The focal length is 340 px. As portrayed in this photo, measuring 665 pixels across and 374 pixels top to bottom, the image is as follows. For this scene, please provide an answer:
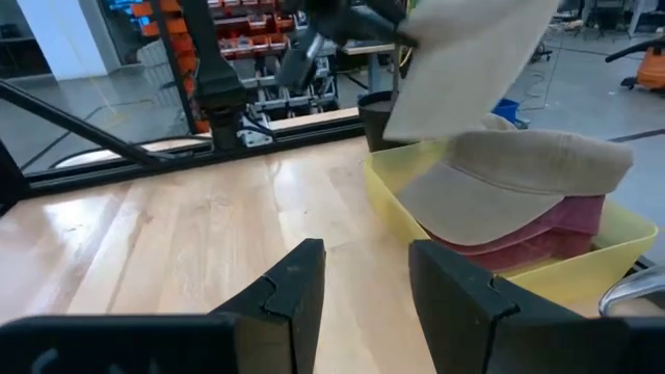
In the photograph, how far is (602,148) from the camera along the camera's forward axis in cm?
28.6

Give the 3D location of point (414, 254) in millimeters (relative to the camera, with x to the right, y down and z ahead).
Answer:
(23, 19, 98)

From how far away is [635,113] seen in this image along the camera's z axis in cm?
275.0

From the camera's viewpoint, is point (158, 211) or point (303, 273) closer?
point (303, 273)

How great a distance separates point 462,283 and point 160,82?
2.943 meters

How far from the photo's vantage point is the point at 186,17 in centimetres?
51.8

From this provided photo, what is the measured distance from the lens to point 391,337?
0.291 m

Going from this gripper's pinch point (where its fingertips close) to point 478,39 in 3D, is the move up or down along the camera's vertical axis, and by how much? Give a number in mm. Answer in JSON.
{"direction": "up", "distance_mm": 135}

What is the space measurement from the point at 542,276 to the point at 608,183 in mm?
117

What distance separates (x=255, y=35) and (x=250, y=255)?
2.072 meters

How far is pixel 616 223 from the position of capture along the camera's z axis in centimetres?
31.2

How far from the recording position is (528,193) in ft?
1.027

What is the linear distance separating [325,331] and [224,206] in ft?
0.895

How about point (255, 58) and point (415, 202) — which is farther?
point (255, 58)

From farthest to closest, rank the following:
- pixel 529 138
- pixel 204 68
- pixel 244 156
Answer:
pixel 244 156
pixel 204 68
pixel 529 138

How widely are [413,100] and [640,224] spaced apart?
227 millimetres

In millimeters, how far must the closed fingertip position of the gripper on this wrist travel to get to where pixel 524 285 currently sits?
213

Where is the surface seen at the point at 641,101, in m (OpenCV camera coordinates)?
(2.731, -0.787, 2.975)

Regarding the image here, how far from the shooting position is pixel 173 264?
0.397m

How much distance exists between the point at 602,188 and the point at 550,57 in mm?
5164

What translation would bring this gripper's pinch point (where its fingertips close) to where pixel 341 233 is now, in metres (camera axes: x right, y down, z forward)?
(-0.002, 0.036, 0.311)

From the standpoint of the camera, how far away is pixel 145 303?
0.346 metres

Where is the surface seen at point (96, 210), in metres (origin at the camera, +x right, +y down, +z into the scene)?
(-0.372, 0.032, 0.521)

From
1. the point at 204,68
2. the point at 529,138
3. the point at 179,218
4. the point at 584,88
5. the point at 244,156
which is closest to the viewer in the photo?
the point at 529,138

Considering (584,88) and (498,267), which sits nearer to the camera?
(498,267)

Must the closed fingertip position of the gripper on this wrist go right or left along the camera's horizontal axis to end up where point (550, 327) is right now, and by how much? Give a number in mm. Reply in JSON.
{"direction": "right", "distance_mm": 20}

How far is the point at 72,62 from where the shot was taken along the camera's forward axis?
4271 mm
